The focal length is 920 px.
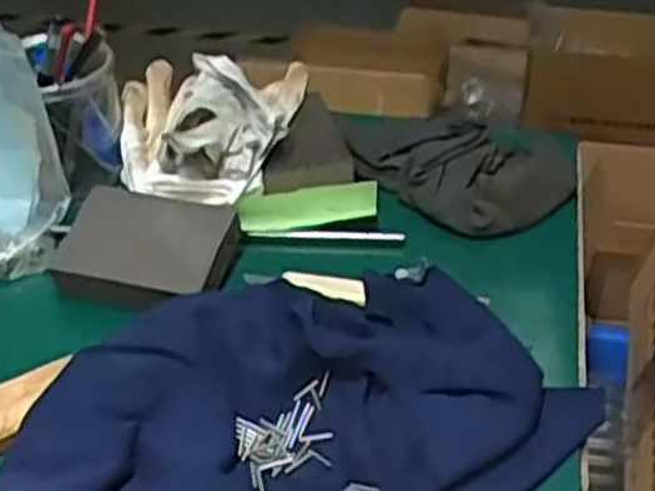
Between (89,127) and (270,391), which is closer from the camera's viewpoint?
(270,391)

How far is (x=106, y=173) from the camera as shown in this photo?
2.113 feet

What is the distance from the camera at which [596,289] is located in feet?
3.214

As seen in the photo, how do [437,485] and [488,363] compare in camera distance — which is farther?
[488,363]

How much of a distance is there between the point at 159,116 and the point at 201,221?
142 mm

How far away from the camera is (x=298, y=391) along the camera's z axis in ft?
1.608

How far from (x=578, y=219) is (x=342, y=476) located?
282 mm

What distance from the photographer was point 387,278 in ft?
1.844

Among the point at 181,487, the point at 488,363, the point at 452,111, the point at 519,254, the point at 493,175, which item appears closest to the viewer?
the point at 181,487

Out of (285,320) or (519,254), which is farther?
(519,254)

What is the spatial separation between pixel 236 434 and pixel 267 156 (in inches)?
8.98

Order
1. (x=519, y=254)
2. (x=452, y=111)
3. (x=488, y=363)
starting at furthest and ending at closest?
(x=452, y=111) > (x=519, y=254) > (x=488, y=363)

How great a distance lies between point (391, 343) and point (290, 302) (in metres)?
0.064

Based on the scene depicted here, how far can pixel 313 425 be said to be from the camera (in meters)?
0.472

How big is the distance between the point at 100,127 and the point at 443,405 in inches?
13.26

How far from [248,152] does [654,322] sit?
14.45 inches

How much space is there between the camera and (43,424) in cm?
44.9

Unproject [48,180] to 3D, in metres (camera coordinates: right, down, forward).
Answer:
(-0.179, -0.042, 0.587)

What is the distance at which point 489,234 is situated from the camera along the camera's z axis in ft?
1.943

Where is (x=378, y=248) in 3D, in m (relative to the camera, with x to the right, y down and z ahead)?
(0.034, 0.002, 0.603)

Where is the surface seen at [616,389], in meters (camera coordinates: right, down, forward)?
(0.265, 0.132, 0.839)

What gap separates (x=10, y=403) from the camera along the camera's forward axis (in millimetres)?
482

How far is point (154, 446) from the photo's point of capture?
447mm
